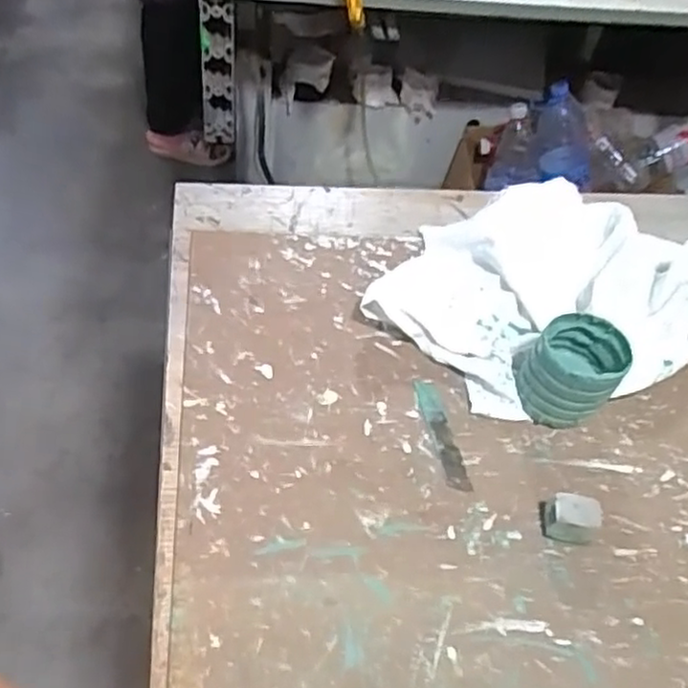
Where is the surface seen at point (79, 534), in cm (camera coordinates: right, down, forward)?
(-56.8, 40.7, 142.3)

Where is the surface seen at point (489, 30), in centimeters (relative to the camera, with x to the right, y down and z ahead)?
(29.7, -64.3, 158.9)

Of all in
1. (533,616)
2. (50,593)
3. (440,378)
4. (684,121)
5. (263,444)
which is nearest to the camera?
(533,616)

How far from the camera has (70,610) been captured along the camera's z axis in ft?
4.195

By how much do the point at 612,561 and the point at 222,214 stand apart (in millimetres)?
462

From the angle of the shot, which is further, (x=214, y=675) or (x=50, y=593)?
(x=50, y=593)

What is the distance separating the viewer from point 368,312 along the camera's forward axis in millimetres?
572

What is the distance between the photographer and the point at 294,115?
1.624 meters

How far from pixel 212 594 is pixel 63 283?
167.8 cm

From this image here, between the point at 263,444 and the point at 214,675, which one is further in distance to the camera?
the point at 263,444

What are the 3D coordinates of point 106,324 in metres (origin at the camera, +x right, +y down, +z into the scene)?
(-0.616, -0.046, 1.795)

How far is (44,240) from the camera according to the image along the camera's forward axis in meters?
2.047

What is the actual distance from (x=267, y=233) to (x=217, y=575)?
0.352 m

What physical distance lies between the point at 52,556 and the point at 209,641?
114.3cm

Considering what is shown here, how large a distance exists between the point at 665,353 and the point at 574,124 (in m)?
1.019

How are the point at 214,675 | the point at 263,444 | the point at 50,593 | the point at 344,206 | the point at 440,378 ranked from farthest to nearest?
1. the point at 50,593
2. the point at 344,206
3. the point at 440,378
4. the point at 263,444
5. the point at 214,675

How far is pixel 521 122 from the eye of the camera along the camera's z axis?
5.004 feet

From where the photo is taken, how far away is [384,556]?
449 mm

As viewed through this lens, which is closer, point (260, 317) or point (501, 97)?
point (260, 317)

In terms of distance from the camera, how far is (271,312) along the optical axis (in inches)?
23.65

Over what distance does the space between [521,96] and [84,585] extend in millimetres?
1344

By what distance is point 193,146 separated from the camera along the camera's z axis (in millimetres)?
2297

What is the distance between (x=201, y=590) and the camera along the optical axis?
1.365 feet
